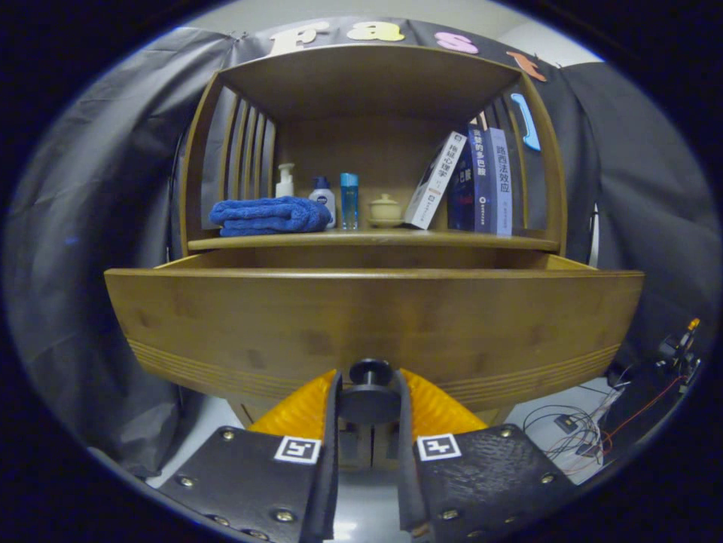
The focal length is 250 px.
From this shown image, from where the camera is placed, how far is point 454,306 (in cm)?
14.0

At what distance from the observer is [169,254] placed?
2.082 ft

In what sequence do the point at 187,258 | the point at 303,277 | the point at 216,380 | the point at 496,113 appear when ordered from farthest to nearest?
the point at 496,113
the point at 187,258
the point at 216,380
the point at 303,277

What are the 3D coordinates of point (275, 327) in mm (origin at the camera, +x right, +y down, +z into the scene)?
(-55, 41, 147)

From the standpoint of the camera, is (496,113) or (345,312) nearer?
(345,312)

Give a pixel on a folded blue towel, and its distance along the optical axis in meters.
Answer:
(269, 216), 0.328 meters

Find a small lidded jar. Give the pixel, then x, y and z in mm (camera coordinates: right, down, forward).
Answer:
[385,211], at (49, -146, 507)

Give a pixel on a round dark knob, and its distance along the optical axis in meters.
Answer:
[370,375], 0.135 meters

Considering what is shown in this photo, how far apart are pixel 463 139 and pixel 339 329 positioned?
19.17 inches

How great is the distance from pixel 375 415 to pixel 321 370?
5.2cm

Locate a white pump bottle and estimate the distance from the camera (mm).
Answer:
(285, 181), 531 mm

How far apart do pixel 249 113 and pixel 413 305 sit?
0.59 m

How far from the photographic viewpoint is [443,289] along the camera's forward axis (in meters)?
0.14

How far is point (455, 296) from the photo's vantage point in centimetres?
13.8

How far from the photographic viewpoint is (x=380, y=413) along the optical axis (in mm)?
113

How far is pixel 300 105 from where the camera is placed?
46.2cm

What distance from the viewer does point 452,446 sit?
0.06m

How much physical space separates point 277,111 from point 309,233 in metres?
0.46

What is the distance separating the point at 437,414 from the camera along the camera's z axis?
8.8cm

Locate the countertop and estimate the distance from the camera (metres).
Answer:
(371, 240), 0.282 metres

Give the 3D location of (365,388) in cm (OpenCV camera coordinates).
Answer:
(0.2, 6.9, 11.4)
